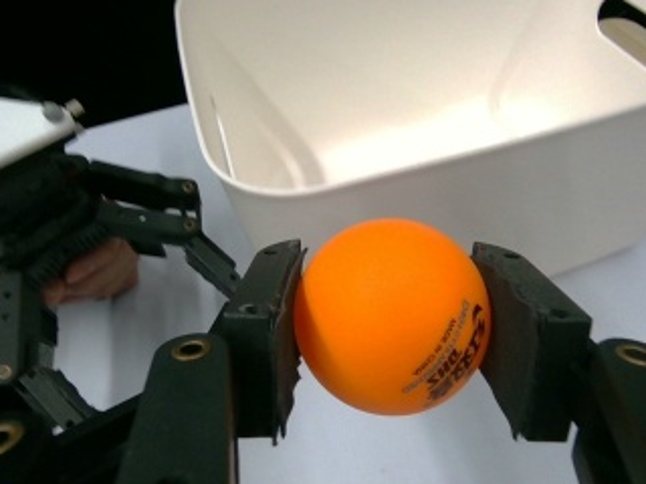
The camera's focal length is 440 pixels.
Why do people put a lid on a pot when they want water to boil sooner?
A lid traps heat and steam, so the water warms up faster.

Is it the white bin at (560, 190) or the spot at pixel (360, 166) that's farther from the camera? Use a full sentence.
Of the white bin at (560, 190) and the spot at pixel (360, 166), the more remote from the camera is the spot at pixel (360, 166).

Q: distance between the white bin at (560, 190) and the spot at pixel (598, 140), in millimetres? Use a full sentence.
The spot at pixel (598, 140) lies at a distance from the white bin at (560, 190) of about 28mm.

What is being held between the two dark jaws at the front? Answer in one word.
Ball

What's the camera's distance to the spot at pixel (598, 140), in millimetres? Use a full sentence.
The spot at pixel (598, 140) is at a depth of 159mm.

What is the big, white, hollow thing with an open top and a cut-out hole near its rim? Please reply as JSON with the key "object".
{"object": "bin"}

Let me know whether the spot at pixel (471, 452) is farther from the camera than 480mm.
nope

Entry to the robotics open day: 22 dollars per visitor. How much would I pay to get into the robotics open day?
Entry costs 22 dollars per visitor.

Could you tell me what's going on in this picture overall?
A black gripper is holding an orange ball with dark printing on it, just in front of an open white bin on a pale surface. On the left there is another black mechanical device, with part of a person's hand visible behind it.

